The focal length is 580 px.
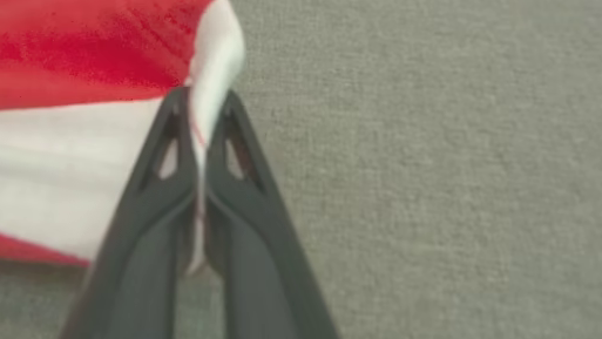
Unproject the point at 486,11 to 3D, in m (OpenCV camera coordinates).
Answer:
(0.076, -0.065, 0.241)

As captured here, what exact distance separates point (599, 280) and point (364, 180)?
0.224 feet

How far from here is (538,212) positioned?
18.7 cm

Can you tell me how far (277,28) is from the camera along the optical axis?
0.216 m

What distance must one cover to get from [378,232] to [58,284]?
0.296 ft

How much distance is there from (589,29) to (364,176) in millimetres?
128

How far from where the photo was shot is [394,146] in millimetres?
192

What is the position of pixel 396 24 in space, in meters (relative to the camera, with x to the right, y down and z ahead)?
(0.037, -0.058, 0.228)

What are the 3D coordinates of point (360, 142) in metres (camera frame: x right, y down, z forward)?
(0.019, -0.009, 0.191)

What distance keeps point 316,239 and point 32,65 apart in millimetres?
98

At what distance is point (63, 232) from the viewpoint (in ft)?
0.466

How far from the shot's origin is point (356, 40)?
8.59 inches

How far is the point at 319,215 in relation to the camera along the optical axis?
17.4cm

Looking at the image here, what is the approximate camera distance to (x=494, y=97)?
21.1cm

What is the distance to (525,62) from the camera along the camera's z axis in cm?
22.4

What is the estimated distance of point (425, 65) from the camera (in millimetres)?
215
